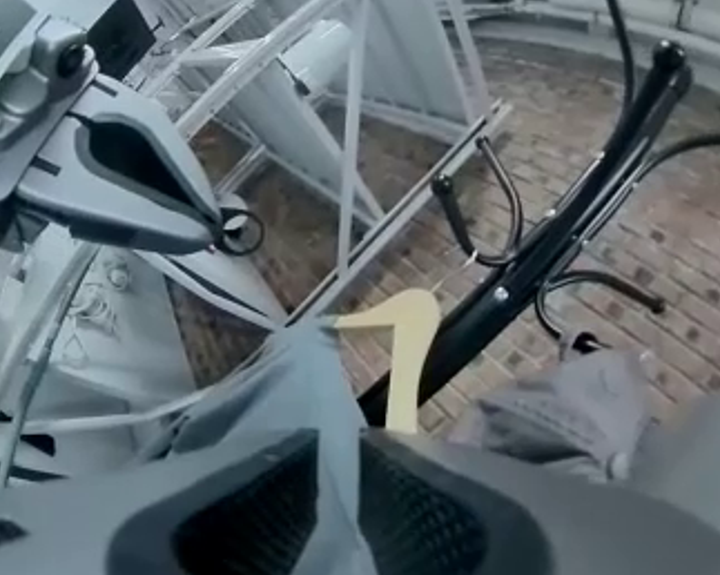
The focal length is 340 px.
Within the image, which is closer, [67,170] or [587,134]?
[67,170]

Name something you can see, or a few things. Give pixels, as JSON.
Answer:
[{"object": "hanger", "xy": [397, 353]}]

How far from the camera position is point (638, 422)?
184 millimetres

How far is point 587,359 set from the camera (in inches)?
8.80

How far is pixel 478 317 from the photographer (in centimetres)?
33.6

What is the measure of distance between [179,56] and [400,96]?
938mm

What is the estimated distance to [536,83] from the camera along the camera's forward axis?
1.051m

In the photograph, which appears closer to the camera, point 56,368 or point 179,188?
point 179,188

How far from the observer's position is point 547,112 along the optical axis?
0.982m

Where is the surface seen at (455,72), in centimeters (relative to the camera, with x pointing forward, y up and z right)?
(80.7, 58.6, 27.2)

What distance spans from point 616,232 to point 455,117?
596 millimetres

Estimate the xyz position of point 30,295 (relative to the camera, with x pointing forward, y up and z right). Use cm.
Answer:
(67.6, -4.0, -88.2)

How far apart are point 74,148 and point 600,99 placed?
1.353m

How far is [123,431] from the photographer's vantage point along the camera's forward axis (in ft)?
3.563

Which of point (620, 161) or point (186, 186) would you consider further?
point (620, 161)

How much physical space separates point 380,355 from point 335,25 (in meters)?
0.895

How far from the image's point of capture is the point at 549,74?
1.040 meters

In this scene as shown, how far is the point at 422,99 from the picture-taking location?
105.0cm
